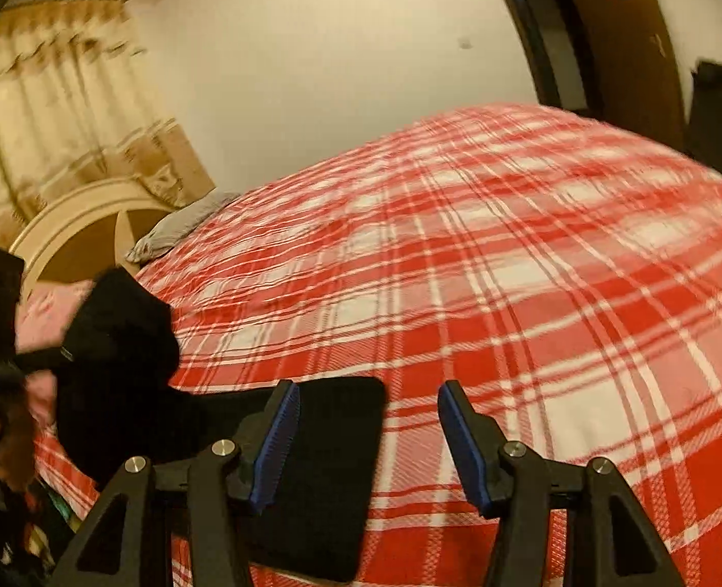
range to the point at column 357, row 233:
0.48 metres
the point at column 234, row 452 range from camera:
0.07 metres
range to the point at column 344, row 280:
0.38 metres
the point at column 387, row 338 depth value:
0.26 metres
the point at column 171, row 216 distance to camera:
1.36 metres
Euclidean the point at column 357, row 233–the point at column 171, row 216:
1.33 metres
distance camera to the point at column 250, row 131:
2.08 metres
